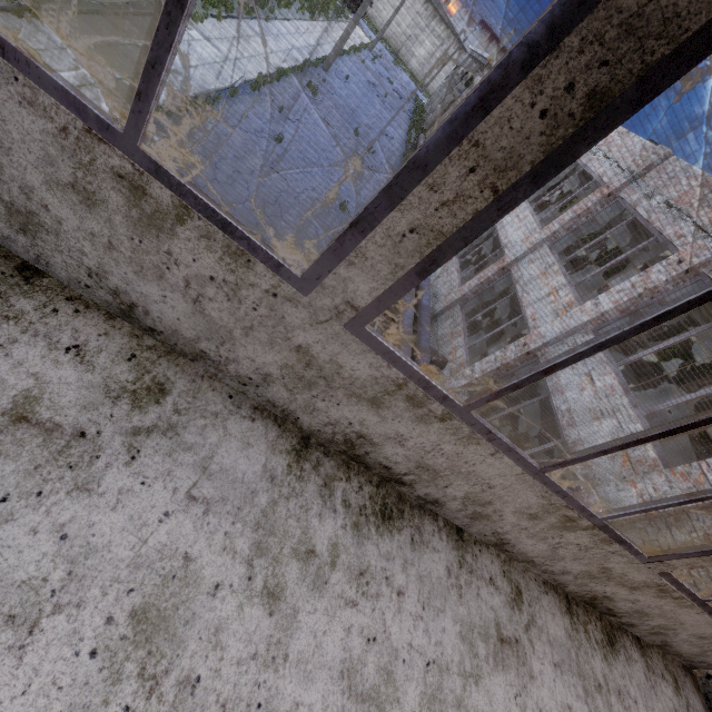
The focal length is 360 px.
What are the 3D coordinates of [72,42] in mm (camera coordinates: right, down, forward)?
(-7425, -8213, 9336)

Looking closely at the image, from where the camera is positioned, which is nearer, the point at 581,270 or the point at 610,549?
the point at 610,549

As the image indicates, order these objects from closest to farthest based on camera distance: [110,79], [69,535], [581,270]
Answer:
[69,535] < [110,79] < [581,270]

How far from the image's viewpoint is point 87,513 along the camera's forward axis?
1322mm

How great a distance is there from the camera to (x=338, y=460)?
2.26 metres

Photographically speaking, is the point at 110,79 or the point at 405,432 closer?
the point at 405,432

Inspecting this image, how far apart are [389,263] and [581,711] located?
359cm

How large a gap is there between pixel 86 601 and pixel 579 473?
7693mm

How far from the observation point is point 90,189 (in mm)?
1324

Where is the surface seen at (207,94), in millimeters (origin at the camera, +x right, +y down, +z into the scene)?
(-5218, -9205, 12508)

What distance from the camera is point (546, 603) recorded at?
301cm

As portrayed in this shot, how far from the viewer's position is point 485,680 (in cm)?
218

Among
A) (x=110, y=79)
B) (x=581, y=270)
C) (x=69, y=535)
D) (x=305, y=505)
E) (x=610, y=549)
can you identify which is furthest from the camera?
(x=581, y=270)

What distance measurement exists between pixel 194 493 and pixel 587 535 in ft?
8.60

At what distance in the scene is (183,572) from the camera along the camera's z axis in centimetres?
143

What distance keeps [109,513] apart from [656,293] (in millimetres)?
10002

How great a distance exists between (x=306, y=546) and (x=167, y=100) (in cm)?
1341

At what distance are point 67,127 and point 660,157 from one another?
13.5 m

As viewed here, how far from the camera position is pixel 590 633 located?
10.6 feet

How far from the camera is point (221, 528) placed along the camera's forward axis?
160cm

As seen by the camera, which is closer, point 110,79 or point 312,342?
point 312,342

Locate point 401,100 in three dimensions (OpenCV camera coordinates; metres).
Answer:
(5.07, -28.73, 40.06)

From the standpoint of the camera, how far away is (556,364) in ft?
5.07
